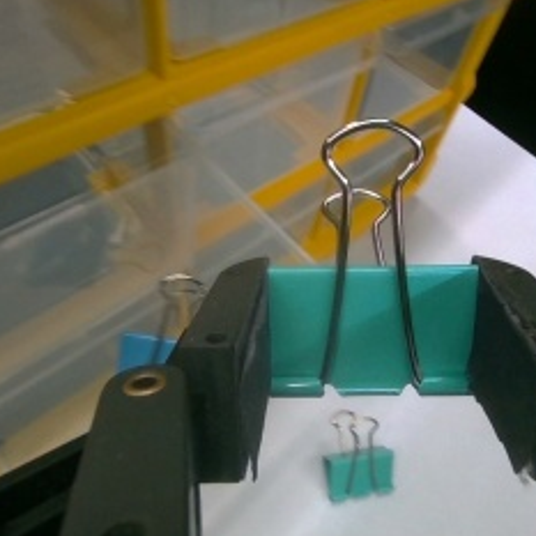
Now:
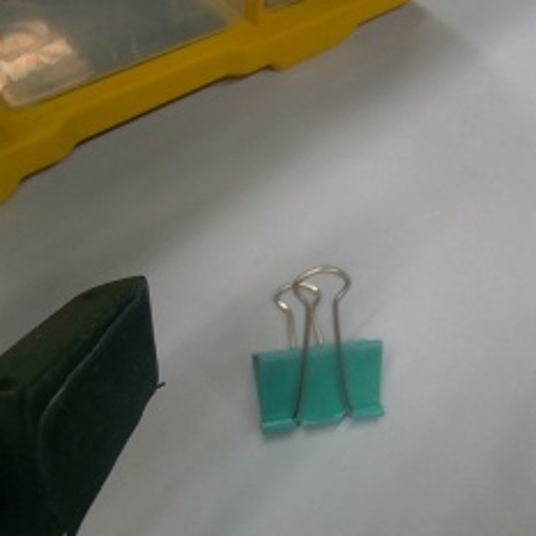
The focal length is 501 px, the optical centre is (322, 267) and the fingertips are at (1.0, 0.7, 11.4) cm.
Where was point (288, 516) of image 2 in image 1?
out of view
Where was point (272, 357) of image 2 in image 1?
[335, 462]
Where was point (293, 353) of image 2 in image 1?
[347, 460]
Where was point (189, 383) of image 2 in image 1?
[289, 472]
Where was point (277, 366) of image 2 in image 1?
[338, 467]
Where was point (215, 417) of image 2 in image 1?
[304, 491]
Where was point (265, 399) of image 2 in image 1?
[331, 482]
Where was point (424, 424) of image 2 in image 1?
[416, 495]
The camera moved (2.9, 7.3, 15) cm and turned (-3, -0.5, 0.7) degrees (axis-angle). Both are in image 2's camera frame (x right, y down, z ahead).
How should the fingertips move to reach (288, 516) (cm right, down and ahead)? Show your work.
Match in image 1: out of view, so can't triangulate
Estimated depth ≈ 15.3 cm
Right of the camera = (x - centre x) · depth / focal length = (288 - 322) · 15.3 / 501 = -1.0 cm
Down from the camera = (y - centre y) · depth / focal length = (516 - 267) · 15.3 / 501 = 7.6 cm
From the fingertips = (right, down, depth) - fingertips = (-1.0, 7.6, 15.3) - (1.0, 0.7, 11.4) = (-2.0, 6.9, 3.9) cm
Is that point where the fingertips would close? no
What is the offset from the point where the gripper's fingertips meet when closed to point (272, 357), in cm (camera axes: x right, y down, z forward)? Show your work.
Match in image 1: (335, 462)
Lens distortion: small
With the camera's turn undone = (335, 462) rotated by (3, 0.5, -0.7) degrees = (341, 432)
Disparity in y = 432 - 357 = 75 px
Pixels from centre = 432 - 267 = 165 px
Depth = (focal length · move down - pixels from centre · move ahead) / disparity = (501 · 7.3 - 165 · 15) / 75 = (3657.3 - 2475) / 75 = 1182.3 / 75 = 15.8 cm
Right of the camera = (x - centre x) · depth / focal length = (272 - 322) · 15.8 / 501 = -1.6 cm
Down from the camera = (y - centre y) · depth / focal length = (357 - 267) · 15.8 / 501 = 2.8 cm
From the fingertips = (right, down, depth) - fingertips = (-1.6, 2.8, 15.8) - (1.0, 0.7, 11.4) = (-2.6, 2.1, 4.4) cm
Is that point where the fingertips would close? no
